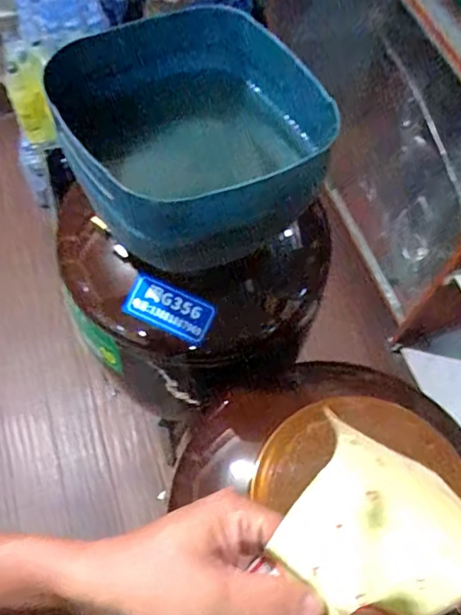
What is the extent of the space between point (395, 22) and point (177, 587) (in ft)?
5.203

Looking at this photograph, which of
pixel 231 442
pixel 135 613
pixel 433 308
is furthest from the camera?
pixel 433 308

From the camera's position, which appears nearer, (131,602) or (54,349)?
(131,602)

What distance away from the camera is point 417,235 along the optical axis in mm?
1489

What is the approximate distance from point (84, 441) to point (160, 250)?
1.015 metres

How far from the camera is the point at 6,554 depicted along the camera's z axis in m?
0.262

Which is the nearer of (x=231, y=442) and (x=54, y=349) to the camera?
(x=231, y=442)

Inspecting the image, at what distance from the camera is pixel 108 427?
142.4 centimetres

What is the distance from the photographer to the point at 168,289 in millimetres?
705

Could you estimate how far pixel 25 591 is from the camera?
0.253 metres

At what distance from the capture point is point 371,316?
1678 mm

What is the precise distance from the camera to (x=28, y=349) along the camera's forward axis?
168.5cm

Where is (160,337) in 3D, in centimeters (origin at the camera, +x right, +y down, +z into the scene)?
(-11.7, 5.3, 84.0)

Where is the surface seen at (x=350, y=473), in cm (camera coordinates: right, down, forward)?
(6.1, 8.4, 24.4)

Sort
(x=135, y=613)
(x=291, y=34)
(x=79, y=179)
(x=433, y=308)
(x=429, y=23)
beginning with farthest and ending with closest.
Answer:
(x=291, y=34), (x=433, y=308), (x=429, y=23), (x=79, y=179), (x=135, y=613)

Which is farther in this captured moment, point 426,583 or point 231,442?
point 231,442

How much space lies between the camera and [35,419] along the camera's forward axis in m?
1.447

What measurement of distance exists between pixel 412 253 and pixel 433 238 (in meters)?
0.074

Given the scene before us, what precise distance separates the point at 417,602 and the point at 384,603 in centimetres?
2.1

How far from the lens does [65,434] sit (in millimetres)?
1421

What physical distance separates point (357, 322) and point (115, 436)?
0.872m

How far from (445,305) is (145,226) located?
49.39 inches

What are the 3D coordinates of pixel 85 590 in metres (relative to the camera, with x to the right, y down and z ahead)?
(-0.075, 0.147, 0.243)
